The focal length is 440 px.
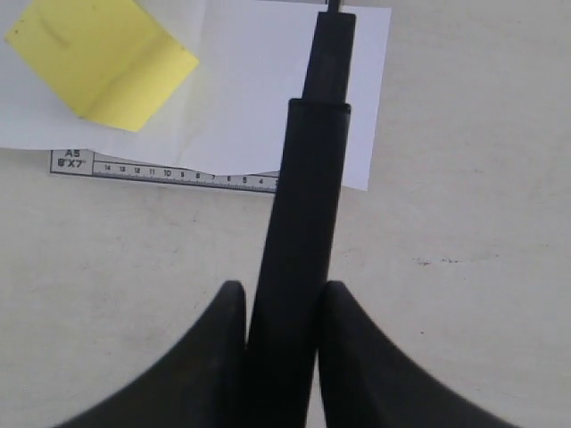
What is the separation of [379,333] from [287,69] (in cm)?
20.2

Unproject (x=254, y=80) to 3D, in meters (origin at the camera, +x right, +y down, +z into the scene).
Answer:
(-0.016, -0.067, 0.270)

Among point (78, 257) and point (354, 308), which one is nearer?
point (354, 308)

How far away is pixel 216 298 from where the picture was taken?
0.106 m

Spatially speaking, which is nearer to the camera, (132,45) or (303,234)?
(303,234)

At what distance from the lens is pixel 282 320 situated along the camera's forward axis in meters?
0.114

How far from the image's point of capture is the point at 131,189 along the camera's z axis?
326mm

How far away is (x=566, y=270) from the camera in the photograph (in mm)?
275

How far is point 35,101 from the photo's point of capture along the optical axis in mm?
296

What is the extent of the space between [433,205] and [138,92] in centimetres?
19.4

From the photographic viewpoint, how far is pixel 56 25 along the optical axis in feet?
0.743

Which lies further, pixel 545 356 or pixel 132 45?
pixel 545 356

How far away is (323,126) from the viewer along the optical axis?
128 mm

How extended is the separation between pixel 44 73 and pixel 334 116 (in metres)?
0.173

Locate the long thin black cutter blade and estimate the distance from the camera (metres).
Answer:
(302, 205), 0.123 metres

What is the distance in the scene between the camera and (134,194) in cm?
32.5

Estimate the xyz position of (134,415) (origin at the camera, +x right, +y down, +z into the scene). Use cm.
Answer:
(-2.0, 3.1, 6.1)

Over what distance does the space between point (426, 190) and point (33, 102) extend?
26.6 cm
